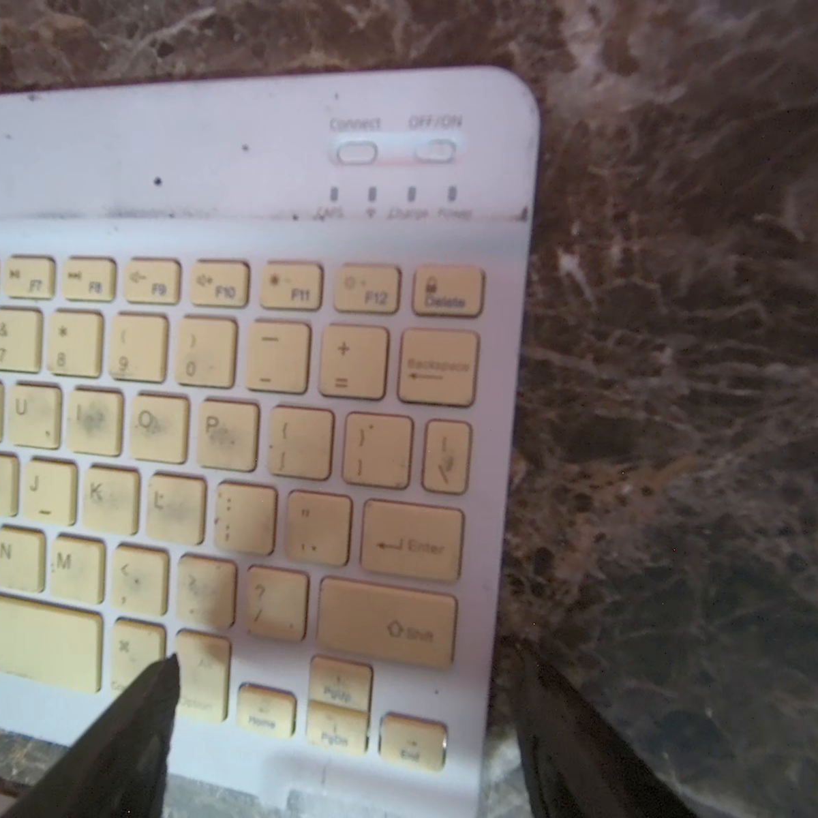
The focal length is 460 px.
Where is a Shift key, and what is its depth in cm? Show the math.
Pixel: (375, 620)
Opposite edges: (319, 613), (454, 633)
Apparent size = sqrt((454 - 319)^2 + (633 - 613)^2) = 136 px
Real size ≈ 2.9 cm
Distance from the camera = focal length * real size / apparent size = 460 * 2.9 / 136 = 9.8 cm
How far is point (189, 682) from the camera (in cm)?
10.6
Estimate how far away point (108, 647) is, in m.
0.110
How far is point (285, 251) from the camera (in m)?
0.100
